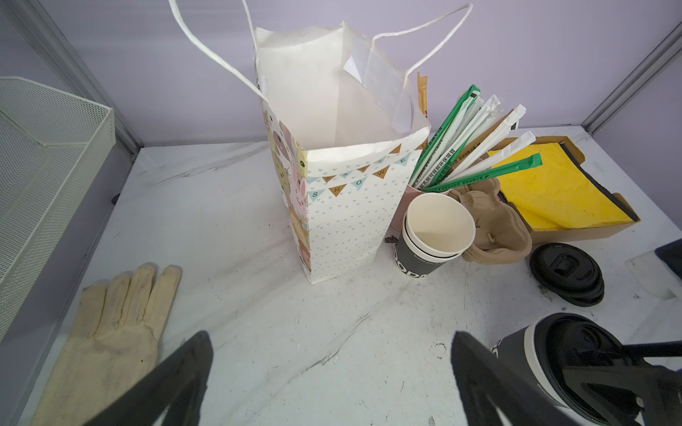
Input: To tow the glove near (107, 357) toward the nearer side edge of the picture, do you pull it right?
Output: no
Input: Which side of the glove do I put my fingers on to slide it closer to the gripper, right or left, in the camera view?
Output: left
